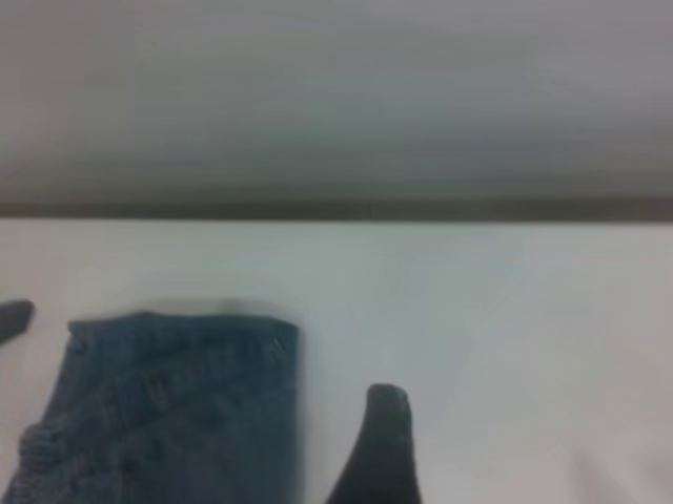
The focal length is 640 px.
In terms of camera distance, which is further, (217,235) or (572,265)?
(217,235)

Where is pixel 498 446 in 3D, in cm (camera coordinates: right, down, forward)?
(13.1, 14.9, 50.7)

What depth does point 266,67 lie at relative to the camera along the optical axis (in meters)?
0.52

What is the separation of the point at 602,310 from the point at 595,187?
5.92 inches

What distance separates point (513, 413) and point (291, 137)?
12.45 inches

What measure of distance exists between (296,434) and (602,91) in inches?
14.59

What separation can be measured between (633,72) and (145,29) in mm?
368

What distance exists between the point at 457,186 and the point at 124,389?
37.7 cm

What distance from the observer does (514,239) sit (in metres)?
0.57

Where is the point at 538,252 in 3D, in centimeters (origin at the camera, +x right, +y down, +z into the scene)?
(17.9, -0.4, 55.5)

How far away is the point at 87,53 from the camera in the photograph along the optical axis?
536mm

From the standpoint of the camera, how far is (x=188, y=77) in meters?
0.55

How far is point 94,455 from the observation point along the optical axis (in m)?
0.58

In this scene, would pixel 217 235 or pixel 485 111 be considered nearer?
pixel 485 111

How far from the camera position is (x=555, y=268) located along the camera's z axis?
0.55 meters

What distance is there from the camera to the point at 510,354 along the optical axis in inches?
20.90

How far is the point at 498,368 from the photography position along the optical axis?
1.738ft

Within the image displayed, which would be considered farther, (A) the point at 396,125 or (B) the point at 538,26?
(A) the point at 396,125

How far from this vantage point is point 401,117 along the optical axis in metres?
0.56

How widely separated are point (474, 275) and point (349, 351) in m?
0.13

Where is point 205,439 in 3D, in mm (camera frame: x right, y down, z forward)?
(-109, 158, 556)
